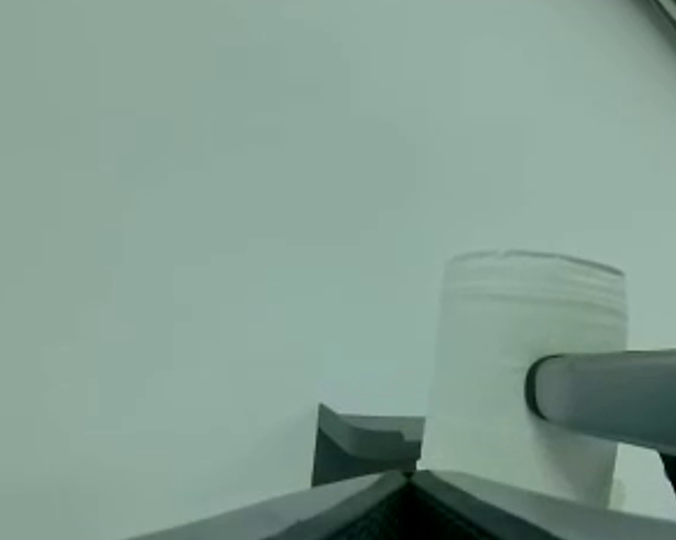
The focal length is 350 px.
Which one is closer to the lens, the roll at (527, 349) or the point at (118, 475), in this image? The roll at (527, 349)
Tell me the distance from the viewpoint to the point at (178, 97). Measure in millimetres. 304 millimetres
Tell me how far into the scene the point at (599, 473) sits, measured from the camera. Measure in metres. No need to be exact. 0.11 metres
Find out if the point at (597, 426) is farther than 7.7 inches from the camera Nope
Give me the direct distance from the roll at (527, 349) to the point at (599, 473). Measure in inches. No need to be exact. 3 inches
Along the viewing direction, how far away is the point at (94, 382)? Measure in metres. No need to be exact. 0.25 metres
